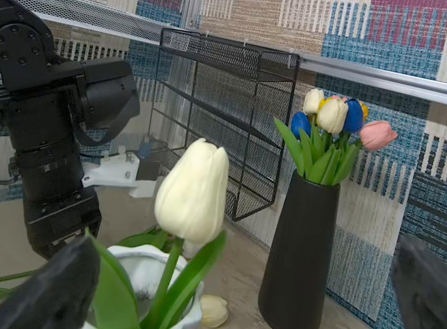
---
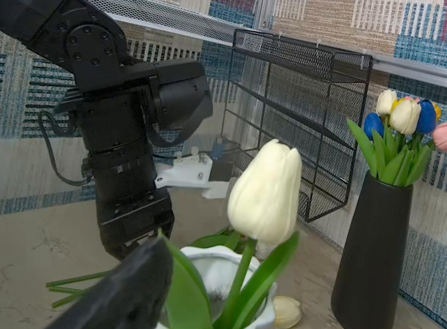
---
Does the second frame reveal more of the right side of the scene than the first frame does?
No.

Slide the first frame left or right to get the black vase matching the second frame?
Right.

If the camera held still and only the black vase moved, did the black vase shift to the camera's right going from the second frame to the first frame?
No.

